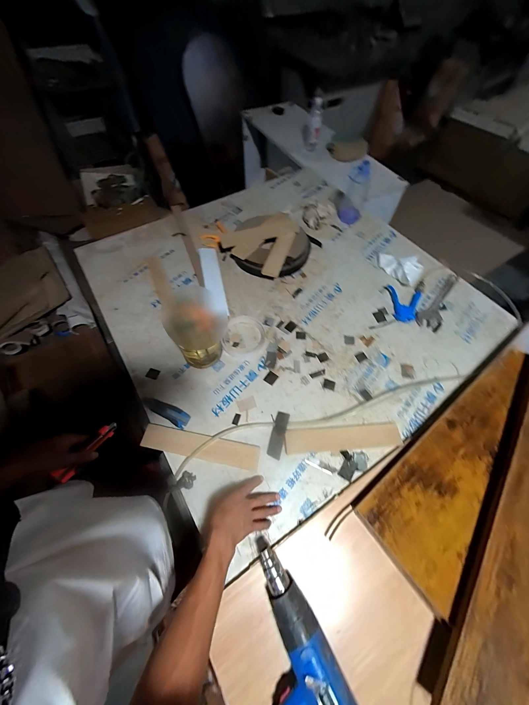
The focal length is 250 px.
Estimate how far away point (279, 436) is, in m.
0.653
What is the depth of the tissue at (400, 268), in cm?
95.4
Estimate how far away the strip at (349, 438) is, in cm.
65.7
